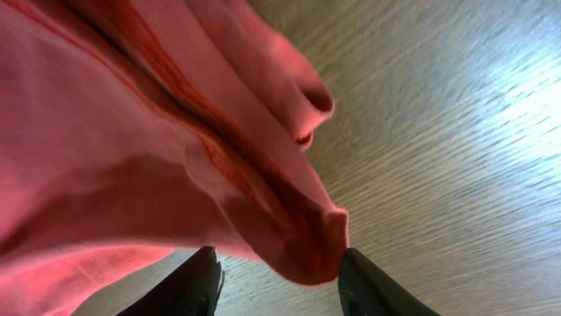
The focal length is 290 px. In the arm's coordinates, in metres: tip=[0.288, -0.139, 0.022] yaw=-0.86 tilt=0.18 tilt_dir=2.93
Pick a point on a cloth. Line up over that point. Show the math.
Cloth: at (166, 102)
Where the gripper would land: (285, 220)
Error right in the image ≈ -0.042 m
Error up in the image ≈ 0.045 m
Image right, in the arm's axes = (cos(yaw), sin(yaw)) = (cos(-0.86), sin(-0.86)) = (0.652, -0.758)
Image up, in the arm's axes = (-sin(yaw), cos(yaw)) = (0.758, 0.652)
Move = error right × image right + error up × image up = -0.042 × (0.652, -0.758) + 0.045 × (0.758, 0.652) = (0.007, 0.061) m
New position = tip + move = (0.288, -0.139) + (0.007, 0.061) = (0.295, -0.078) m
Length of the move = √(0.007² + 0.061²) = 0.061 m
Lined up to begin with (within 0.02 m)? 0.061 ≥ 0.02, so no
